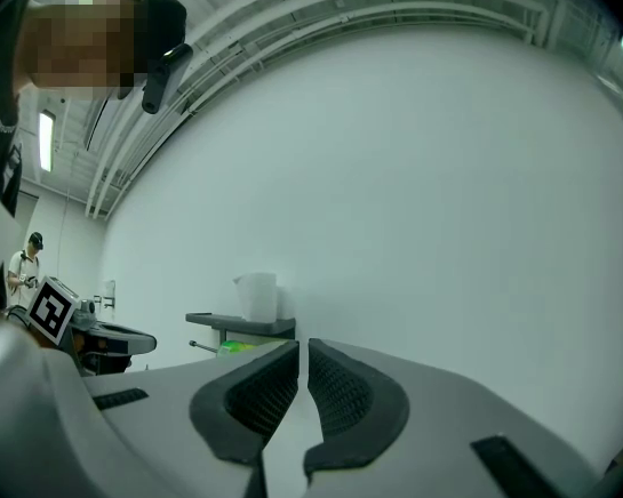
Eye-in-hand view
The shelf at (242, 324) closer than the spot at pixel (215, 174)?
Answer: yep
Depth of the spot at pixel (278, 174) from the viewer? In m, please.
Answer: Roughly 0.492 meters from the viewpoint.
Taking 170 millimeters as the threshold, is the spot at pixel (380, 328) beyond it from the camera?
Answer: yep
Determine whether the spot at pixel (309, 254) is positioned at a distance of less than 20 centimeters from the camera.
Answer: nope
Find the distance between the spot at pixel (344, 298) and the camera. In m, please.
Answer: Somewhere near 0.337 meters.
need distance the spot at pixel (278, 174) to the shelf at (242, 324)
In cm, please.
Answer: My estimate is 42.1 centimeters.
